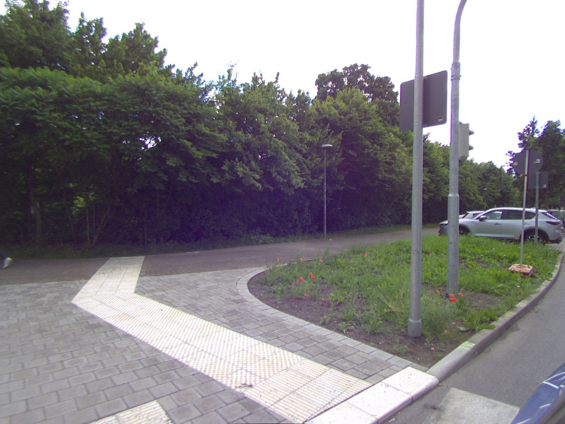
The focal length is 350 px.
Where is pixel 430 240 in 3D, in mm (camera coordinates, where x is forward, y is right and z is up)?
(12647, 5257, -963)

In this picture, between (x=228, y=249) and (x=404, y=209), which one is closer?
(x=228, y=249)

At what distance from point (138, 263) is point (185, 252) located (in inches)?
79.6

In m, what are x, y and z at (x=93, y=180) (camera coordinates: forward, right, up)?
(10.88, -5.96, 0.96)

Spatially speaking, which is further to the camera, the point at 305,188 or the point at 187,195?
the point at 305,188

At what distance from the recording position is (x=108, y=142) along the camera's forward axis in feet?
31.1

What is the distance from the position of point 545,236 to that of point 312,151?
32.1ft

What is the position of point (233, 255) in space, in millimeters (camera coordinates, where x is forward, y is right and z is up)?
(9707, -1355, -1152)

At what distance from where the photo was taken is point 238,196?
1336 cm

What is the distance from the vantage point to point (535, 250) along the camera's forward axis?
11642mm

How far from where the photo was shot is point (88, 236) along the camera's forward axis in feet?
37.8

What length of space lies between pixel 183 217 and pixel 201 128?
401 centimetres

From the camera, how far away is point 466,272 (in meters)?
8.05

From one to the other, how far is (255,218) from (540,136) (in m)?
28.0

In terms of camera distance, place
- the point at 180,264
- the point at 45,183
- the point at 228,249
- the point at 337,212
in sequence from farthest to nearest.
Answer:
the point at 337,212, the point at 45,183, the point at 228,249, the point at 180,264

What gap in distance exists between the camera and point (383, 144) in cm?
1867

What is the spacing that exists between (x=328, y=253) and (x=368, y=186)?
11.0 meters

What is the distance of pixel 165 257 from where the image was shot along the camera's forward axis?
9352 millimetres

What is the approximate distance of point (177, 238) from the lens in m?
12.6

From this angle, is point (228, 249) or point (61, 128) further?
point (228, 249)

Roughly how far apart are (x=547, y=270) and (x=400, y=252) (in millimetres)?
3505

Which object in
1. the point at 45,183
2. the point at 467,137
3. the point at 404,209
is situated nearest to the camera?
the point at 467,137

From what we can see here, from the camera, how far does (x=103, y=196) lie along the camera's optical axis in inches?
439
